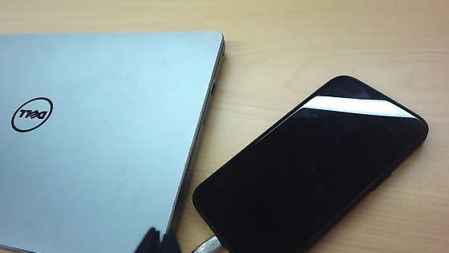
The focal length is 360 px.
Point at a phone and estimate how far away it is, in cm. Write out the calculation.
Position in the image: (269, 203)
Endpoints: (223, 245), (385, 95)
Size in pixels = sqrt((385 - 223)^2 + (245 - 95)^2) = 221 px
True size ≈ 16.3 cm
Depth = focal length * true size / size in pixels = 360 * 16.3 / 221 = 26.6 cm
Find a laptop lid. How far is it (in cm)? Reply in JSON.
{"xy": [68, 159], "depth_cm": 29.5}
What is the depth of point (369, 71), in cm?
31.1
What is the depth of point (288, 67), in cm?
33.4
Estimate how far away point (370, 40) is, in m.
0.334
